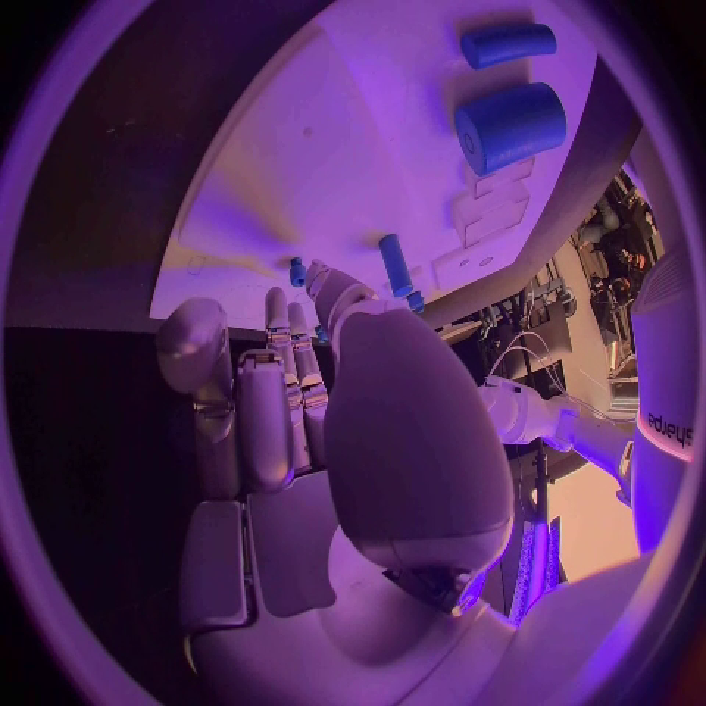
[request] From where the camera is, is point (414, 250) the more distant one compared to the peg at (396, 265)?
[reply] Yes.
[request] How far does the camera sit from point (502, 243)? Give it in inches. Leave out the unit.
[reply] 8.2
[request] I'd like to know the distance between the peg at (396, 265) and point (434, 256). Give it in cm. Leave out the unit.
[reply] 10.8
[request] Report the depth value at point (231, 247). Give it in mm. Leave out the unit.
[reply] 108
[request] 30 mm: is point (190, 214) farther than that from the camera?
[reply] Yes.
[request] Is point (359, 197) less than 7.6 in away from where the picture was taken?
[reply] Yes.
